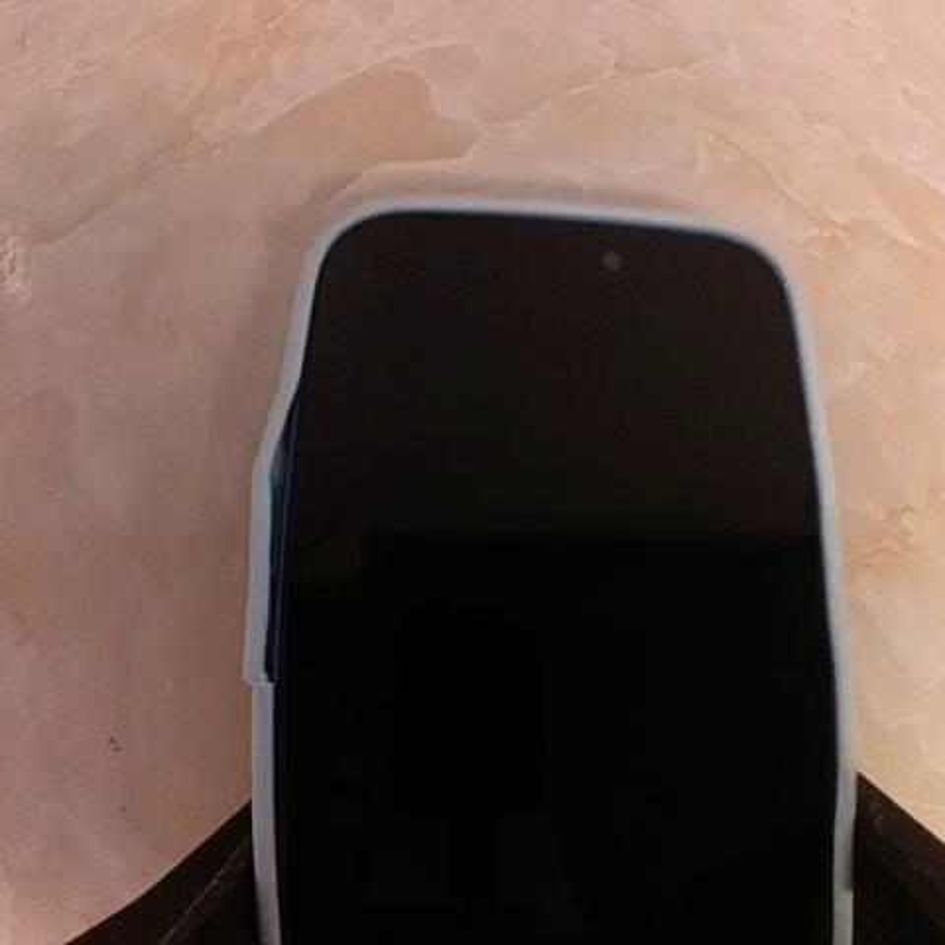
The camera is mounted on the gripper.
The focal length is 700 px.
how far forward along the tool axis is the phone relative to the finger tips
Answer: 0.8 cm.
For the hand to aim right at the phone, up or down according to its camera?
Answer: Up.
